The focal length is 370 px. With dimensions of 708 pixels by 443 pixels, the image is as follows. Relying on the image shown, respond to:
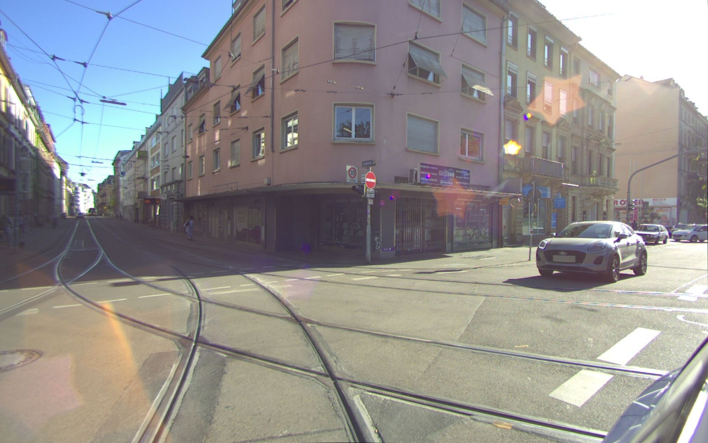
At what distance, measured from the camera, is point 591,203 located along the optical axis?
1104 inches

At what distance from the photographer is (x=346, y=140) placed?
14681 mm

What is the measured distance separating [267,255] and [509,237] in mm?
14968

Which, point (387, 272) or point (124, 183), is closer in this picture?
point (387, 272)

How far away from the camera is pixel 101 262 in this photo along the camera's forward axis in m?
11.8

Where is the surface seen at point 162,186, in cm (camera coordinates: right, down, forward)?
(-2190, -348, 4283)

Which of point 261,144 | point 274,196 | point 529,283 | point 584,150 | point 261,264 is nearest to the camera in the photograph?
point 529,283

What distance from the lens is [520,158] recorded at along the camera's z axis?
22.0 m

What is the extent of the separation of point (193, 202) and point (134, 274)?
22.5 metres

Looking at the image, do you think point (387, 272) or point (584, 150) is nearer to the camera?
point (387, 272)

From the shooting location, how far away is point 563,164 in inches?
958

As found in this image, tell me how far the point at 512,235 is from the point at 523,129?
6.29 metres

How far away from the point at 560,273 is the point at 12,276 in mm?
14115

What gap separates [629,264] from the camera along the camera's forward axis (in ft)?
31.9

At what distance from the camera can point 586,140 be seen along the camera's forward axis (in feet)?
92.4

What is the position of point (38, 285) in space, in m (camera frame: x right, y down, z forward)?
(-6.73, 1.41, 7.94)

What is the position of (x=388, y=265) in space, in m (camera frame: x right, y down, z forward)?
(1.27, 1.51, 11.90)

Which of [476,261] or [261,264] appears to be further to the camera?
[476,261]

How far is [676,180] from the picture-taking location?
4964 cm

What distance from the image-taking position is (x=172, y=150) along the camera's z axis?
3782cm

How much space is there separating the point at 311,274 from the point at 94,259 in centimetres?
876

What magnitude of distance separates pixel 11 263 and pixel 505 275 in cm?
1532

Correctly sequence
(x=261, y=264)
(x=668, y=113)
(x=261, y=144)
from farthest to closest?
1. (x=668, y=113)
2. (x=261, y=144)
3. (x=261, y=264)
